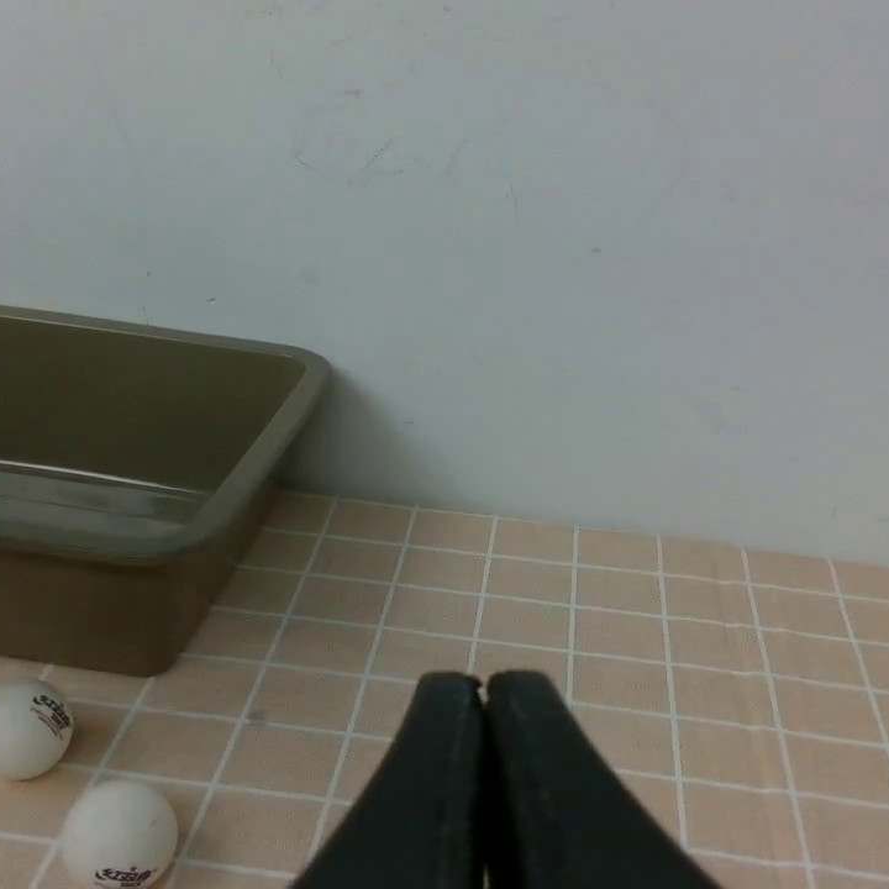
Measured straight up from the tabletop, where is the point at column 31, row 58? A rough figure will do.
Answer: 24 cm.
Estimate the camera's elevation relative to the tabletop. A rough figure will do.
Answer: 34 cm.
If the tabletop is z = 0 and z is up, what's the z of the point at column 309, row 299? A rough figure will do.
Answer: 12 cm.
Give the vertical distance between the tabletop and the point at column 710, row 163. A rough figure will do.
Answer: 22 cm.
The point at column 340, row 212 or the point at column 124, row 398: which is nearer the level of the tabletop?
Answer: The point at column 124, row 398.
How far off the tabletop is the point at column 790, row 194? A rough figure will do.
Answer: 21 cm.
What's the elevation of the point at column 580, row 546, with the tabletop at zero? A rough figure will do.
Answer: 0 cm.
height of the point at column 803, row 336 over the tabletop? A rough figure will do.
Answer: 14 cm.
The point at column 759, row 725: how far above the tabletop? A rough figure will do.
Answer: 0 cm.
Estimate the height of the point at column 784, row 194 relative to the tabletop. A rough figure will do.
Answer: 21 cm.
